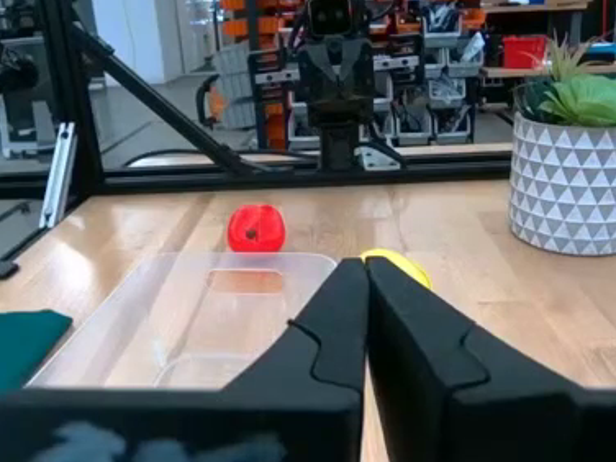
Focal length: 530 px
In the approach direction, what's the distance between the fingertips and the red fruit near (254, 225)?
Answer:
Something like 15.1in.
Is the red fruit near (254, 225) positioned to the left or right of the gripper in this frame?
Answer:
left
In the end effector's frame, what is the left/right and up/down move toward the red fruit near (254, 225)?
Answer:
Move the gripper 2.6in to the left and 6.5in down.
